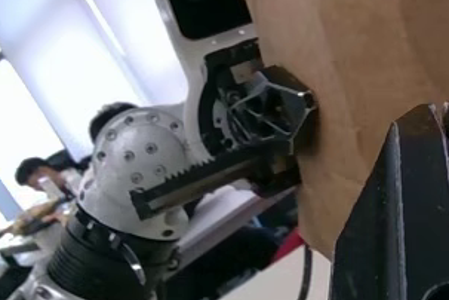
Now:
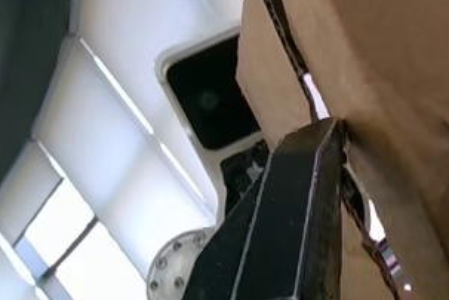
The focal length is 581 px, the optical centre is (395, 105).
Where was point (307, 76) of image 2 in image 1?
moved
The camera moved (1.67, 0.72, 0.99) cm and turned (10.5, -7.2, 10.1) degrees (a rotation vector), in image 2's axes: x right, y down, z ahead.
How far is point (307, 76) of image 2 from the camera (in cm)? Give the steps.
Match in image 1: it moved, so can't triangulate
Depth ≈ 11.8 cm
